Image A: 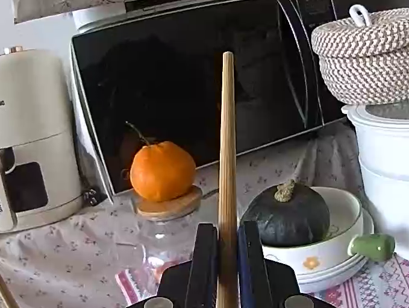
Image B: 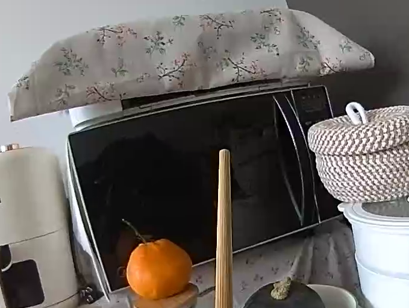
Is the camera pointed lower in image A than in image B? yes
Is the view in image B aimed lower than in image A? no
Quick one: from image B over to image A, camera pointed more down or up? down
